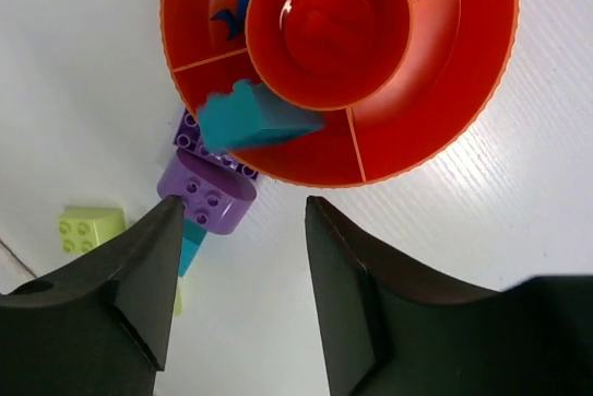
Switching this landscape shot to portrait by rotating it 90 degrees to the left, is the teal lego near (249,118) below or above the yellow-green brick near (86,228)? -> above
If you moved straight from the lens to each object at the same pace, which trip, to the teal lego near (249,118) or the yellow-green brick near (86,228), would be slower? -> the yellow-green brick
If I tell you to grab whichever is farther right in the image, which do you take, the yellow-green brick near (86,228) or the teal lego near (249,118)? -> the teal lego
